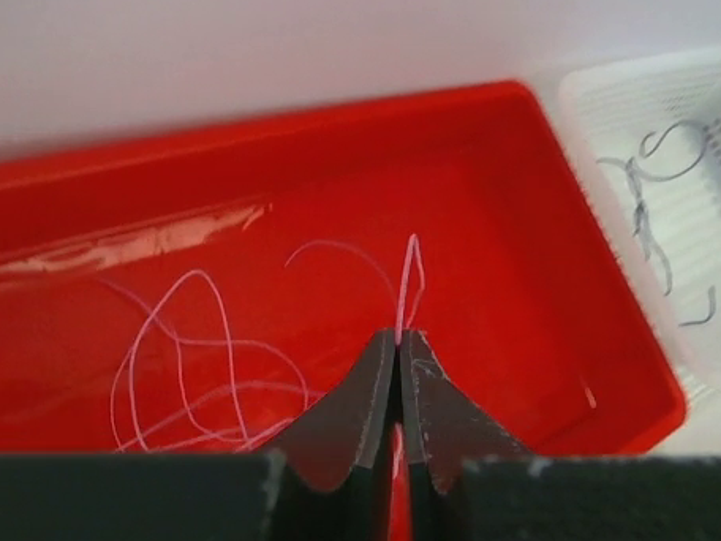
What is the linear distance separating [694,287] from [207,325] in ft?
1.550

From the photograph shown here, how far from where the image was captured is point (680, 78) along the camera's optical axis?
58.0 cm

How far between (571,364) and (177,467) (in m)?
0.500

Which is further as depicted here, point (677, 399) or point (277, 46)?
point (677, 399)

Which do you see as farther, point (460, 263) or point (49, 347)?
point (460, 263)

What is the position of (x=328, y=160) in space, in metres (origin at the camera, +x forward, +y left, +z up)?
(0.439, 0.022, 0.077)

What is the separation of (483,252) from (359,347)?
0.459 ft

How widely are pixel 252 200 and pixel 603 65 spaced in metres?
0.307

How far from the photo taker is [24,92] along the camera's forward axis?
0.958 ft

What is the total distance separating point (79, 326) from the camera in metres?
0.369

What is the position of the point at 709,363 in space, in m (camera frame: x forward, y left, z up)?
(0.433, -0.254, -0.067)

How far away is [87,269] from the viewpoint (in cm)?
38.1

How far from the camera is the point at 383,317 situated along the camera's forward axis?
44.7 cm

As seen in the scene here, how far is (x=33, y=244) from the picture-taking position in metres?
0.367

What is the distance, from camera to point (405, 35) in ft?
1.193

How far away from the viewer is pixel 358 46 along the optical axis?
1.173 feet

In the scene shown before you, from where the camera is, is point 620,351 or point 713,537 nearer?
point 713,537
